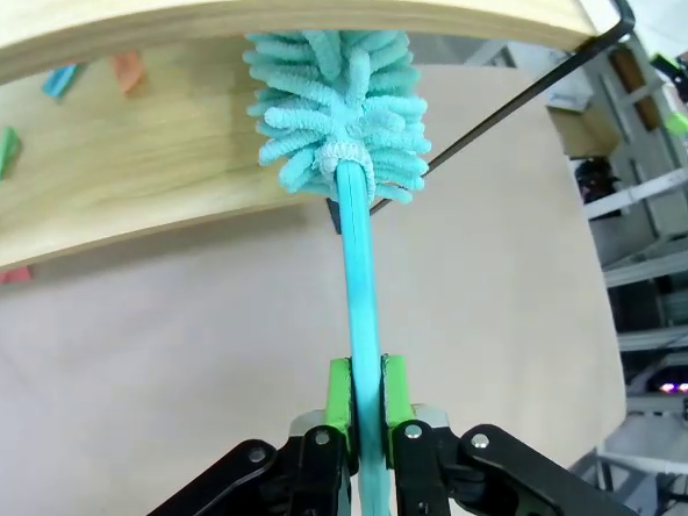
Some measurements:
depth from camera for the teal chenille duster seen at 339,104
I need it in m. About 0.136 metres.
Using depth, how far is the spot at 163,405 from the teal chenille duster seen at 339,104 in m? I get 0.339 metres.
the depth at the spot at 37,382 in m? I'd estimate 0.318 metres.
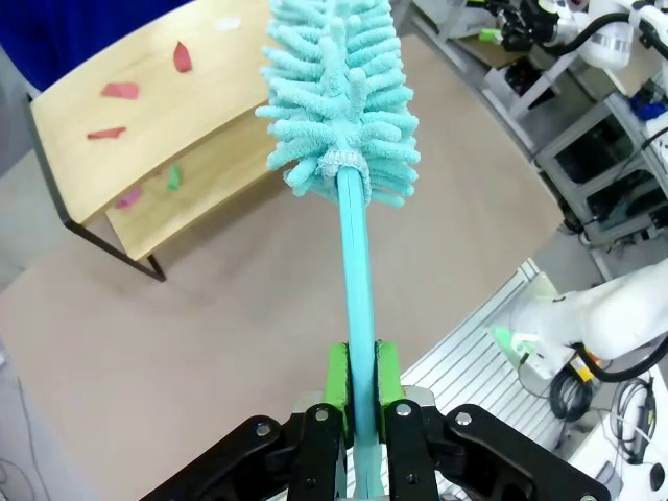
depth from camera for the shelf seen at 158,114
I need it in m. About 0.345 metres.
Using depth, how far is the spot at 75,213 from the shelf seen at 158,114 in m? I get 0.133 metres.
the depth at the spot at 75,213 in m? I'd estimate 0.312 metres.
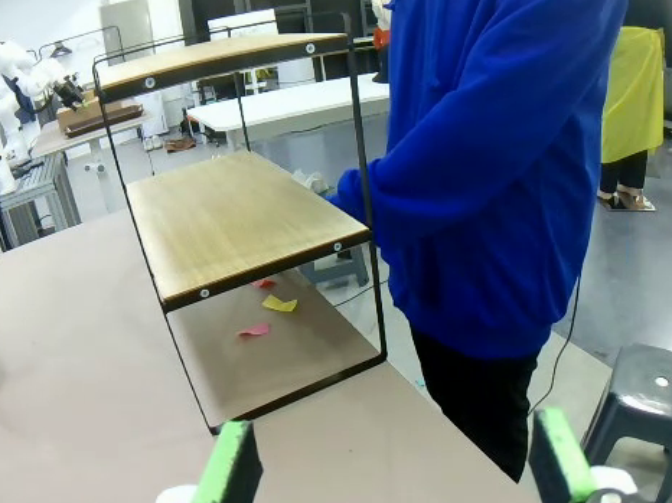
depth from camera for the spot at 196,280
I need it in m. About 0.444 metres.
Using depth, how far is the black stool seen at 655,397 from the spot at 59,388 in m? I get 1.141 metres.
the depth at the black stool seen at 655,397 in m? I'd estimate 0.970 metres.
